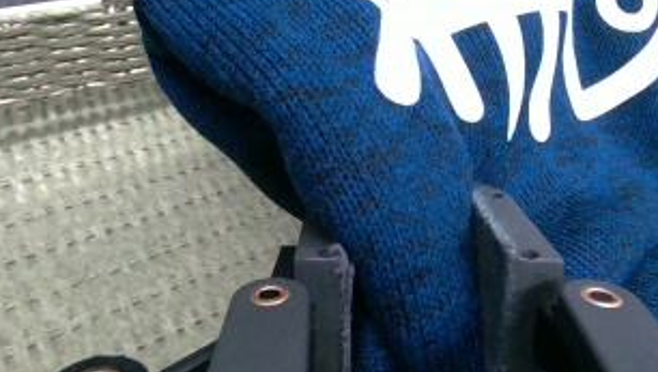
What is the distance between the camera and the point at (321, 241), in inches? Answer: 3.3 in.
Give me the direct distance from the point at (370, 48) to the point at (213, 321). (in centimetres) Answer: 22.9 cm.
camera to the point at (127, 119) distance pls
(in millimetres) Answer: 342 mm.
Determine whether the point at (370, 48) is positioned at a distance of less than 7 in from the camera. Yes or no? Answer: Yes.
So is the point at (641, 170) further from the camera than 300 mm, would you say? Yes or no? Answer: No.
